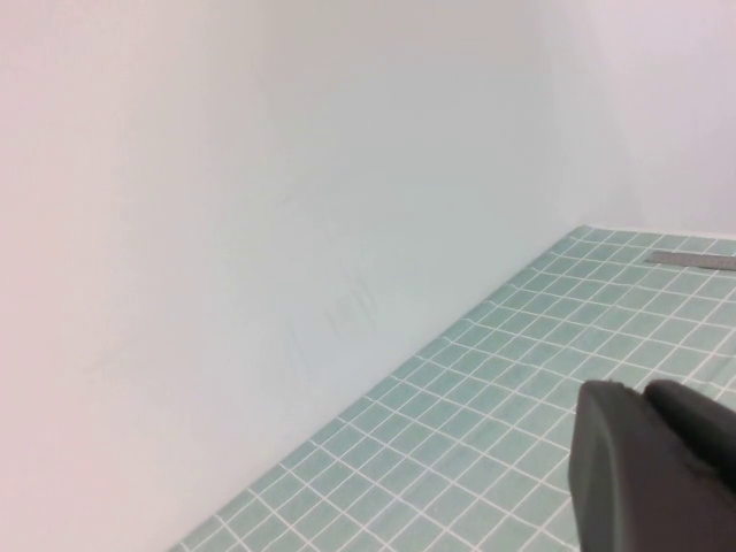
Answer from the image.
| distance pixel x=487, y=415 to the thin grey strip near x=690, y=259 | 14.3 inches |
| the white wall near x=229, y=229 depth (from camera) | 30.0 inches |
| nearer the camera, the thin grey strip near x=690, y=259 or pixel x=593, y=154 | the thin grey strip near x=690, y=259 |
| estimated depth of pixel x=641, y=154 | 42.9 inches |
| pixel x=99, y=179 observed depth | 26.4 inches |
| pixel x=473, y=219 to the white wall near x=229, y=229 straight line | 14.7 inches |
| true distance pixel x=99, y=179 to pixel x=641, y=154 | 31.9 inches |
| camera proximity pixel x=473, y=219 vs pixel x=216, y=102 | pixel x=216, y=102 |
